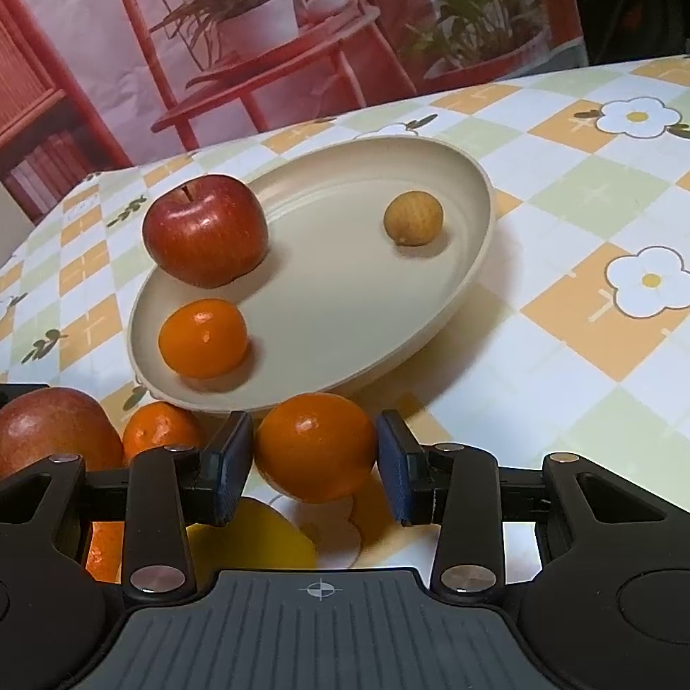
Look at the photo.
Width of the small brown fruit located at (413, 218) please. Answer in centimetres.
3.0 cm
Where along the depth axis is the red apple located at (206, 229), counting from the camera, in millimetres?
267 mm
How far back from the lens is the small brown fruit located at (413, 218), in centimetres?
24.5 cm
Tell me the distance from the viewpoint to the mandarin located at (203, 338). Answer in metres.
0.233 m
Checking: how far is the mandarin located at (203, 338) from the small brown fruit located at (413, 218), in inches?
4.4 in
